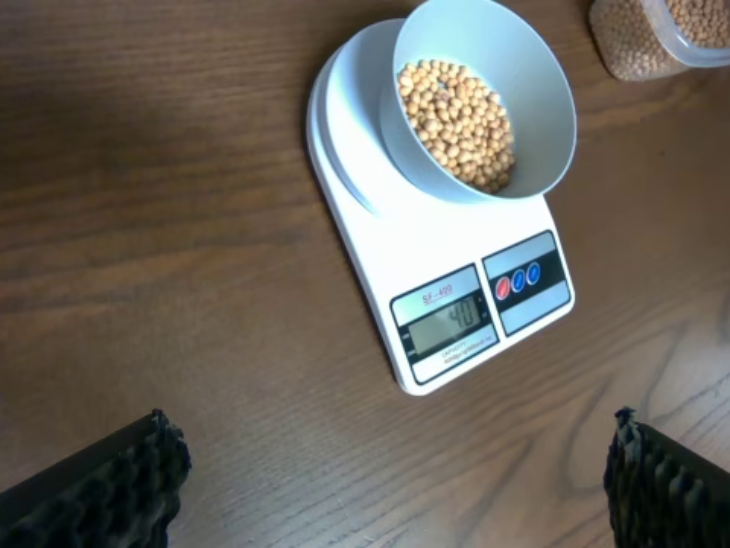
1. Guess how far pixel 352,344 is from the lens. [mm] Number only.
301
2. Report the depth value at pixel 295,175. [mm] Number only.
306
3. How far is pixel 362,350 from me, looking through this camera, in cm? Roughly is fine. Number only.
30
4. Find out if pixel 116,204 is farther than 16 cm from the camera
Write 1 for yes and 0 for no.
1
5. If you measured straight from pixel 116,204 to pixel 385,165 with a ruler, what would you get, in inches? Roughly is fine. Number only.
6
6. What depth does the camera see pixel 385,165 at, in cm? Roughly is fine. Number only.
29
